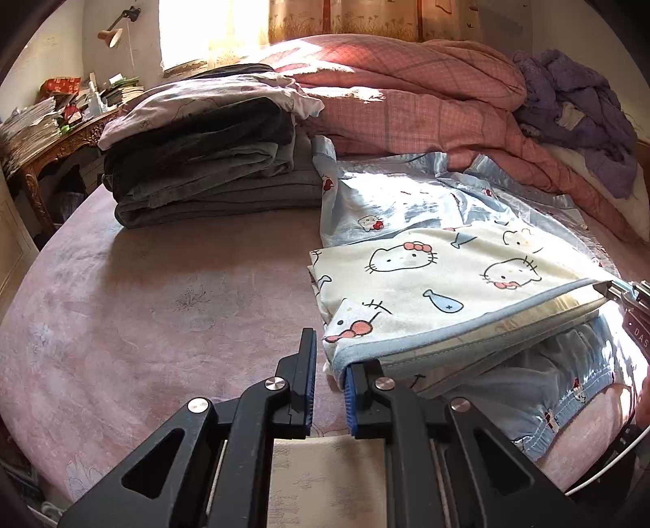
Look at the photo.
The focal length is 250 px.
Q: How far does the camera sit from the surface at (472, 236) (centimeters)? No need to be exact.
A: 17 centimeters
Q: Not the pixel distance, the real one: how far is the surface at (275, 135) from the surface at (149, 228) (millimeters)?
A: 208 millimeters
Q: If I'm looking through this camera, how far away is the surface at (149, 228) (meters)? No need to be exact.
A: 0.28 meters
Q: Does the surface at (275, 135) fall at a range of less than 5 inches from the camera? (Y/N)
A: N
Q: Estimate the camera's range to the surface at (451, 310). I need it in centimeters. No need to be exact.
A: 12 centimeters
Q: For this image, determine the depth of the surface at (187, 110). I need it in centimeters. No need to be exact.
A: 21 centimeters
